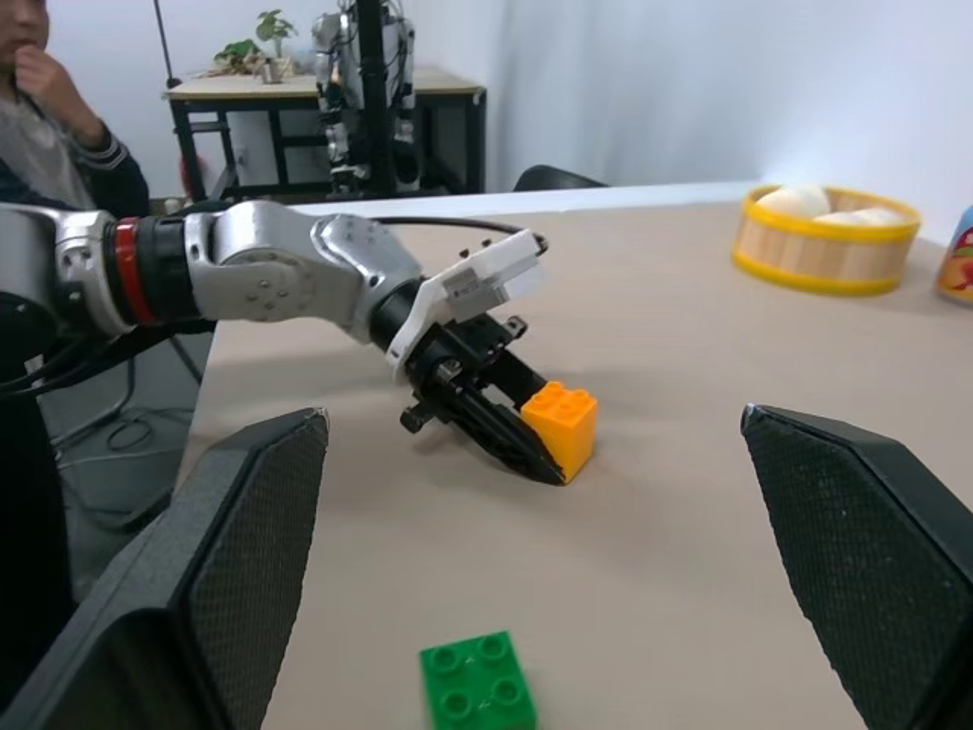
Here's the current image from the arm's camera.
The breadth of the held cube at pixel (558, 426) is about 0.035 m.
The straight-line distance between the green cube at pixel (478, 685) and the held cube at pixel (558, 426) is 0.141 m.
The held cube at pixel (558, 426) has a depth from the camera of 0.302 m.
